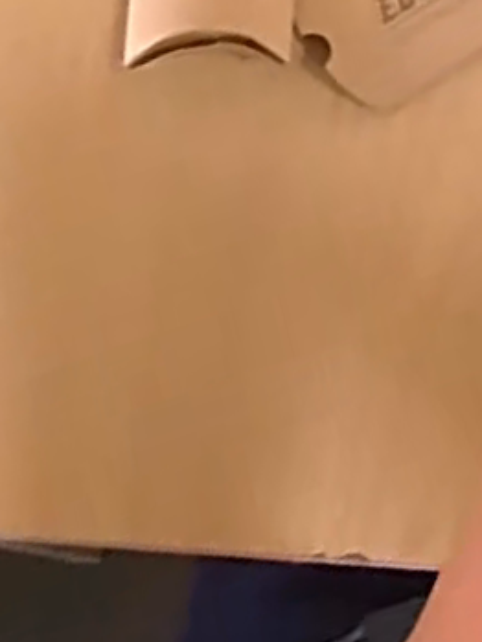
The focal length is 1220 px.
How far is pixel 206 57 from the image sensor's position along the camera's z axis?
397 mm

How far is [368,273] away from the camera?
1.249 ft

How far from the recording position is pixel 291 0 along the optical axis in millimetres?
392

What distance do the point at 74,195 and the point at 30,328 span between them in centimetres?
4.5

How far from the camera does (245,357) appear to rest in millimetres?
380

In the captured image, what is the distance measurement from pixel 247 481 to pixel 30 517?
0.06m

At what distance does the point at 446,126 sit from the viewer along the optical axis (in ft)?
1.25

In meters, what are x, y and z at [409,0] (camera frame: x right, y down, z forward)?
(0.054, -0.104, 0.385)

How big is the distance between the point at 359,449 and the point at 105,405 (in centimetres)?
7.8

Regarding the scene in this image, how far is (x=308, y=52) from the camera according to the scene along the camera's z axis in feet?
1.28

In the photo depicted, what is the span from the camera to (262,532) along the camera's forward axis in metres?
0.36

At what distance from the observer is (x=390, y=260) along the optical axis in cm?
38.0

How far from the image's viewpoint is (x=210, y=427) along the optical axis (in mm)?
375

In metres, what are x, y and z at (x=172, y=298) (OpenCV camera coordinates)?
(-0.021, -0.007, 0.386)

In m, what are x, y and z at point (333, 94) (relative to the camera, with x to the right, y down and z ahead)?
(0.030, -0.073, 0.387)

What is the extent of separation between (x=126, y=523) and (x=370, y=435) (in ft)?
0.25

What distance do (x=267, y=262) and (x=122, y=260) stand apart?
0.150ft
